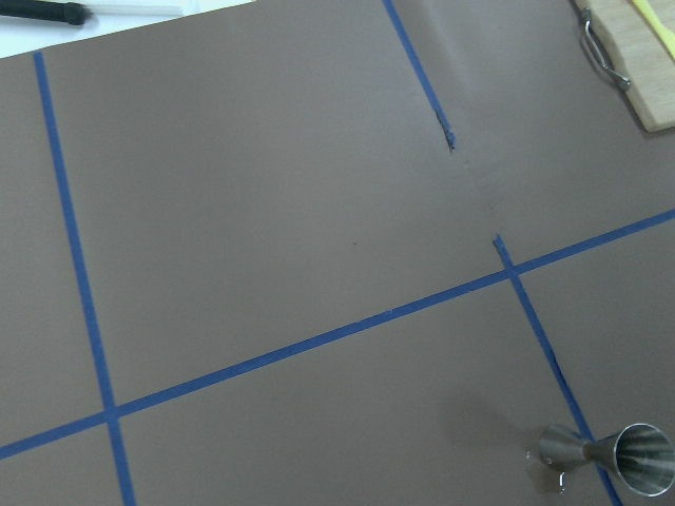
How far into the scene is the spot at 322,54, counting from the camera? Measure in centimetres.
It's roughly 56.4cm from the lens.
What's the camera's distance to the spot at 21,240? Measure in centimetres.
47.1cm from the camera.
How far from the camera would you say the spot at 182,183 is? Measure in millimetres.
Roughly 503mm from the viewpoint.
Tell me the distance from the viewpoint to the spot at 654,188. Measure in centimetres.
Its depth is about 54.9cm.
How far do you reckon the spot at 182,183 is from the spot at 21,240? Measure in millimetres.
The distance is about 161mm.
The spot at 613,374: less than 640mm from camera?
yes
